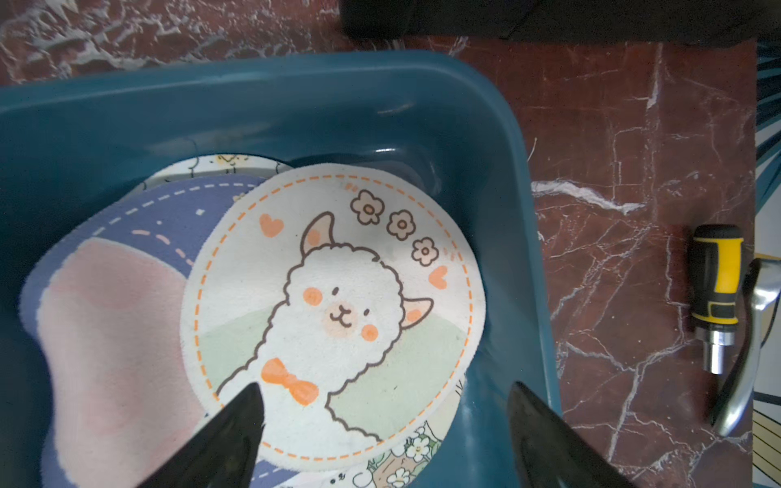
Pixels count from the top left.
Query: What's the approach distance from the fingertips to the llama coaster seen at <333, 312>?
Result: About 6cm, forward only.
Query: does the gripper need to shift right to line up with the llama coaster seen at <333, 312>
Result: no
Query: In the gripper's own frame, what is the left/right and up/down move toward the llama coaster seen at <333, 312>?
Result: Move the gripper 3cm to the left and 2cm down.
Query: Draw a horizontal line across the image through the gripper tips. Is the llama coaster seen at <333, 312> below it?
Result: No.
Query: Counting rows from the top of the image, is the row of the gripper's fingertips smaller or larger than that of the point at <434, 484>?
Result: The row number is smaller for the gripper's fingertips.
